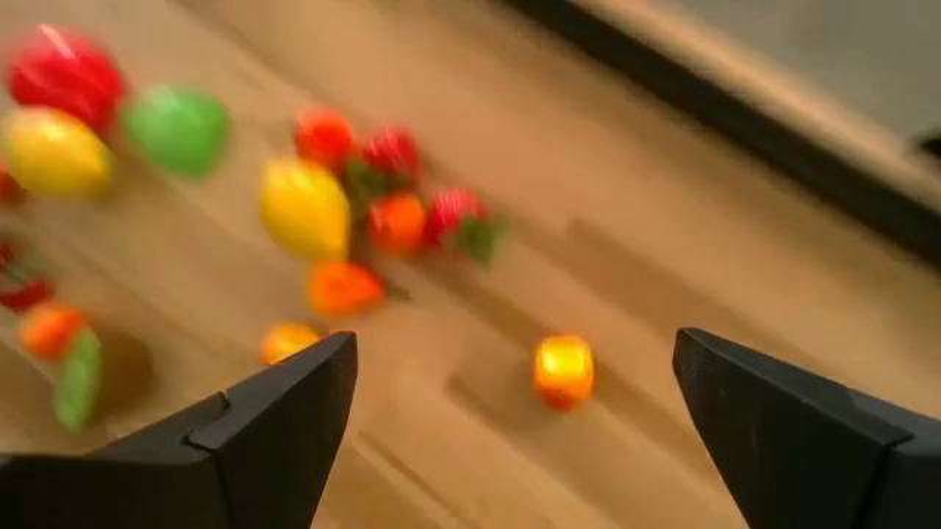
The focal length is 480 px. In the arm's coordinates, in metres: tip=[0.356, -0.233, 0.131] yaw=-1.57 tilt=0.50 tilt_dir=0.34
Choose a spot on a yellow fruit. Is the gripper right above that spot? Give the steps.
Yellow fruit: pixel (302, 197)
Going straight down, the gripper lands at: (548, 330)
Gap right in the image: about -0.113 m
Gap up in the image: about 0.063 m
Image right, in the arm's axes = (cos(yaw), sin(yaw)) = (cos(-1.57), sin(-1.57)) = (0.001, -1.000)
Image up, in the arm's axes = (-sin(yaw), cos(yaw)) = (1.000, 0.001)
Move = gap right * image right + gap up * image up = -0.113 * (0.001, -1.000) + 0.063 * (1.000, 0.001) = (0.063, 0.113) m
New position = tip + move = (0.356, -0.233) + (0.063, 0.113) = (0.419, -0.120) m
Length of the move = sqrt(0.063^2 + 0.113^2) = 0.129 m
Lined up (within 0.02 m)? 0.129 >= 0.02, so no
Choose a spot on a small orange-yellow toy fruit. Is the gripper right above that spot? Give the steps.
Small orange-yellow toy fruit: pixel (563, 368)
Going straight down, the gripper lands at: (548, 330)
Gap right in the image: about 0.008 m
Gap up in the image: about -0.016 m
Image right, in the arm's axes = (cos(yaw), sin(yaw)) = (cos(-1.57), sin(-1.57)) = (0.001, -1.000)
Image up, in the arm's axes = (-sin(yaw), cos(yaw)) = (1.000, 0.001)
Move = gap right * image right + gap up * image up = 0.008 * (0.001, -1.000) + (-0.016) * (1.000, 0.001) = (-0.016, -0.008) m
New position = tip + move = (0.356, -0.233) + (-0.016, -0.008) = (0.340, -0.241) m
Length of the move = sqrt((-0.016)^2 + (-0.008)^2) = 0.018 m
Lined up (within 0.02 m)? 0.018 < 0.02, so yes
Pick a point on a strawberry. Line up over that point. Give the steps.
Strawberry: pixel (462, 228)
Going straight down, the gripper lands at: (548, 330)
Gap right in the image: about -0.037 m
Gap up in the image: about 0.047 m
Image right, in the arm's axes = (cos(yaw), sin(yaw)) = (cos(-1.57), sin(-1.57)) = (0.001, -1.000)
Image up, in the arm's axes = (-sin(yaw), cos(yaw)) = (1.000, 0.001)
Move = gap right * image right + gap up * image up = -0.037 * (0.001, -1.000) + 0.047 * (1.000, 0.001) = (0.047, 0.037) m
New position = tip + move = (0.356, -0.233) + (0.047, 0.037) = (0.403, -0.196) m
Length of the move = sqrt(0.047^2 + 0.037^2) = 0.060 m
Lined up to begin with (within 0.02 m)? 0.060 >= 0.02, so no
